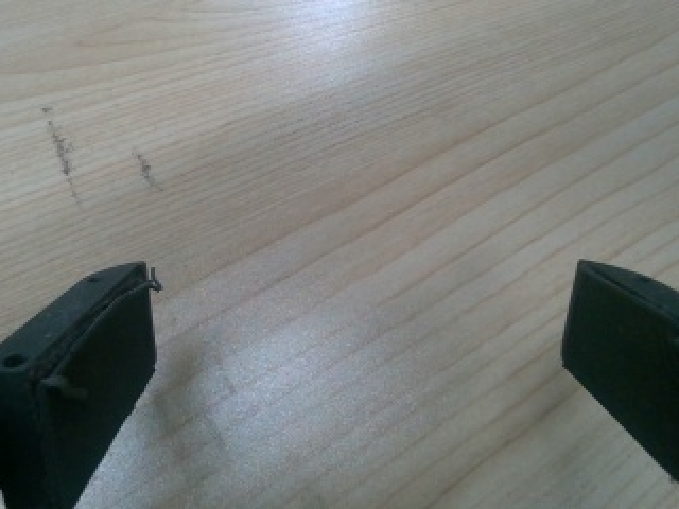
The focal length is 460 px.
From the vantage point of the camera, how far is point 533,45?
177 mm

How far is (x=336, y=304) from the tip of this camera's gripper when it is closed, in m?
0.010

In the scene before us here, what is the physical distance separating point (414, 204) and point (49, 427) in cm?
10.8

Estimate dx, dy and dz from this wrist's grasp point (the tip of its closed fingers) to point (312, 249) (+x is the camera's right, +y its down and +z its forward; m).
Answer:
(-0.009, -0.009, 0.015)

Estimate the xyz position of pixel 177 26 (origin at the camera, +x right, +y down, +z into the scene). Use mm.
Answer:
(-60, -84, 164)

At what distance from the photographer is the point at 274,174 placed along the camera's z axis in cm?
13.9

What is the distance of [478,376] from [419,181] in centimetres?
6.0

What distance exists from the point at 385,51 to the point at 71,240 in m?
0.123

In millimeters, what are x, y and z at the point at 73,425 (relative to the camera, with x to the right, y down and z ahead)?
(-38, 24, 62)

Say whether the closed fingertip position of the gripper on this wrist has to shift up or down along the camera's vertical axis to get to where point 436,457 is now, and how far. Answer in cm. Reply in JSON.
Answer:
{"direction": "down", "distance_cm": 3.9}

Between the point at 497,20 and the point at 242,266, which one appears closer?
the point at 242,266

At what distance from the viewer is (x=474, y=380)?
0.384 feet

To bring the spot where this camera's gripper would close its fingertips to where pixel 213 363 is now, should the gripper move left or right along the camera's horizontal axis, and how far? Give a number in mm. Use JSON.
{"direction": "left", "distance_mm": 33}

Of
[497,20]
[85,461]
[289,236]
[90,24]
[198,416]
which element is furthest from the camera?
[497,20]

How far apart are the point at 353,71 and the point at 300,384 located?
4.31 inches

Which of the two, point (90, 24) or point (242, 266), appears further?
point (90, 24)

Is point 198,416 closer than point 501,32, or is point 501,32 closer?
point 198,416

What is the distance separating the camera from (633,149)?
15.8 cm

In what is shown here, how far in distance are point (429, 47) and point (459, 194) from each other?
0.212 feet

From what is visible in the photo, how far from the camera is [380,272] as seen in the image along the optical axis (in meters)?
0.128

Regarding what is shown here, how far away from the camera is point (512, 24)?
0.182 metres

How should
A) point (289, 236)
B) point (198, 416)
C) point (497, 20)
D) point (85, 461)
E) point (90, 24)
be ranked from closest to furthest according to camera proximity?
point (85, 461) → point (198, 416) → point (289, 236) → point (90, 24) → point (497, 20)

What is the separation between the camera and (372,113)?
154 mm

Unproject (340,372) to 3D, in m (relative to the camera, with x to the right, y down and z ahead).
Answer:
(0.000, 0.029, 0.114)

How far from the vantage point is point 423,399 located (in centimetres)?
11.4

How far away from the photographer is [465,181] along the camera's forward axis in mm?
145

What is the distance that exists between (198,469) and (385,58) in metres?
0.144
